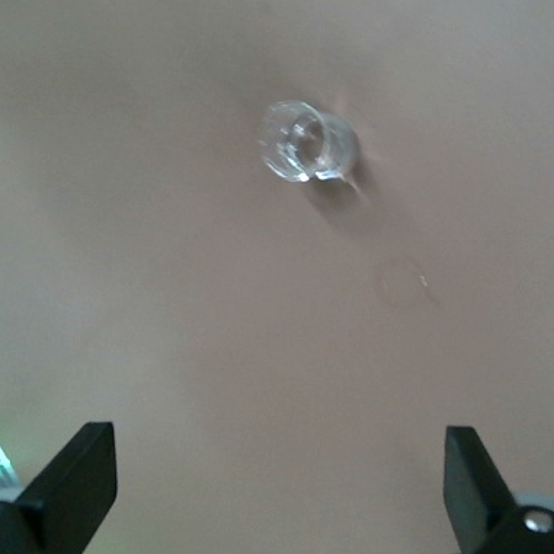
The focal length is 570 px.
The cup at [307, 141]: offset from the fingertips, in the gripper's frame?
3 millimetres right / 96 millimetres up / 259 millimetres forward.
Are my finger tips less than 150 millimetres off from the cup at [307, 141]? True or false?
False.
